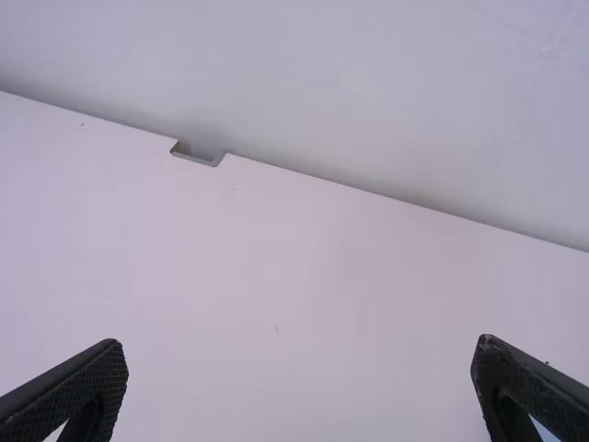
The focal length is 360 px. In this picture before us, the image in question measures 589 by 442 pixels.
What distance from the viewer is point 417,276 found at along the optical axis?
1.226 ft

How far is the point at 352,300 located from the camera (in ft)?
1.13

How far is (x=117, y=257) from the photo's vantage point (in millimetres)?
342

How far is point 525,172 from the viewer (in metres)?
0.40

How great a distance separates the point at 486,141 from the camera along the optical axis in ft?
1.25

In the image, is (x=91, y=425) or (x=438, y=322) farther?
(x=438, y=322)

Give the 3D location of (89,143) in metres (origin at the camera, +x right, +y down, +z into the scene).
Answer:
(-0.254, -0.101, 0.442)

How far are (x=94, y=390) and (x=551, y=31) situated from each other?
1.285 feet

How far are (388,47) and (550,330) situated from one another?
317mm

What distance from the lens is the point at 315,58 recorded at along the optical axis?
1.201ft

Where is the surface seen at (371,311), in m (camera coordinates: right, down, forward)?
(0.071, 0.081, 0.340)

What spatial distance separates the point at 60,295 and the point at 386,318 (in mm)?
292

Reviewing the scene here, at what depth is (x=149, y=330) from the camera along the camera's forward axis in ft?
0.99

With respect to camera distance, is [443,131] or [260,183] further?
[260,183]

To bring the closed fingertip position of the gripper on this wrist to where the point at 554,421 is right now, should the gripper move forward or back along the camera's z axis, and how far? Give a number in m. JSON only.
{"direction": "back", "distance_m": 0.030}

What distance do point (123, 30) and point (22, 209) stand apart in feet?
0.73

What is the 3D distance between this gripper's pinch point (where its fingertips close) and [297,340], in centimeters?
22.7

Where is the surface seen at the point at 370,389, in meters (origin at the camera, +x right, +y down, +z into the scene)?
(0.061, 0.134, 0.293)

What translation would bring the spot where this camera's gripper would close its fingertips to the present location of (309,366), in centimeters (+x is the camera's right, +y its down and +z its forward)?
(1.1, 8.3, 20.4)

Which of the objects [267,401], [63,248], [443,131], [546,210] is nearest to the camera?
[267,401]

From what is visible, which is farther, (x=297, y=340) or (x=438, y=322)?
(x=438, y=322)

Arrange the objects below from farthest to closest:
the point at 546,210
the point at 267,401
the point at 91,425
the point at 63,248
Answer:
1. the point at 546,210
2. the point at 63,248
3. the point at 267,401
4. the point at 91,425

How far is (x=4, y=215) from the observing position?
0.36m

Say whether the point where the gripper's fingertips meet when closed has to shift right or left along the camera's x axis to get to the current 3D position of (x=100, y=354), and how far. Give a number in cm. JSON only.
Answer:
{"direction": "left", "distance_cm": 4.7}

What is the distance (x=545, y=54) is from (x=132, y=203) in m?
0.42

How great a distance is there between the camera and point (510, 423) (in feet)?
0.26

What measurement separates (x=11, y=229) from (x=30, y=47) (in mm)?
255
